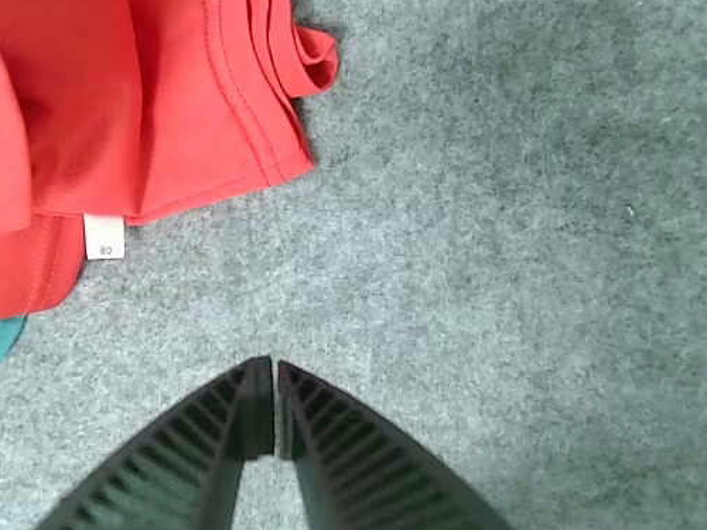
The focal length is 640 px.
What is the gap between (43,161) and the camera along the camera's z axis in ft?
0.66

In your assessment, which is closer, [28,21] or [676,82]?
[28,21]

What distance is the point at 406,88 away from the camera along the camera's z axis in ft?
0.76

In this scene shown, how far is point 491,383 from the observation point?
0.24 meters

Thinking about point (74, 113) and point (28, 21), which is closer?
point (28, 21)

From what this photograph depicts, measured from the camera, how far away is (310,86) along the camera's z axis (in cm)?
21.9

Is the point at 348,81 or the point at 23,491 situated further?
the point at 23,491

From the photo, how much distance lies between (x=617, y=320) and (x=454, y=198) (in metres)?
0.07

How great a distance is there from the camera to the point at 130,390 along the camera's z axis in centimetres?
25.1

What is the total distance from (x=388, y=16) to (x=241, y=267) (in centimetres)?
10.6

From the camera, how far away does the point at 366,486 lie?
9.1 cm

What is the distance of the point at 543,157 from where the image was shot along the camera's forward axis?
23.5 centimetres

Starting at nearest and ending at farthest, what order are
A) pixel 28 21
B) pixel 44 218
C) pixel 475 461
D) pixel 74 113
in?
pixel 28 21 < pixel 74 113 < pixel 44 218 < pixel 475 461

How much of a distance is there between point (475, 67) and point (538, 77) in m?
0.02

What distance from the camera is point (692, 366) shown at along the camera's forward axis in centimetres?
24.5

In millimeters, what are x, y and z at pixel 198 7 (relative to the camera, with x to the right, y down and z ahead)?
(-53, -88, 215)

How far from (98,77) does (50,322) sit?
106 millimetres

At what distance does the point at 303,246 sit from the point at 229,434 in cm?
14.1

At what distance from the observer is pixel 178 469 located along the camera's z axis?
92mm

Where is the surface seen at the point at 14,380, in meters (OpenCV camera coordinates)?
(-0.138, 0.047, 0.253)

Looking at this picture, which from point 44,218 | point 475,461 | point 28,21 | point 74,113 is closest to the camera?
point 28,21

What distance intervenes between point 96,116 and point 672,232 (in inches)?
8.02

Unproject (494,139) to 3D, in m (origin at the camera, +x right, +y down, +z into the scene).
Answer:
(0.050, -0.045, 0.234)
